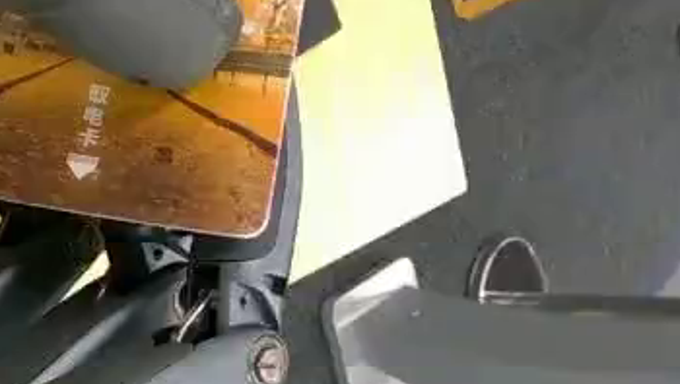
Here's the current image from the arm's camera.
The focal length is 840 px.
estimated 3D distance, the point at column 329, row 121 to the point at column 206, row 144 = 1.1 feet
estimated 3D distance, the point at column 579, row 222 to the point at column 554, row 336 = 3.5 feet
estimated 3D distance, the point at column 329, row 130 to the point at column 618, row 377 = 3.2 feet
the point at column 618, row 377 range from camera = 4.2 feet
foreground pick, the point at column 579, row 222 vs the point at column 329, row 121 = the point at column 329, row 121
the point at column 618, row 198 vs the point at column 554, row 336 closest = the point at column 554, row 336
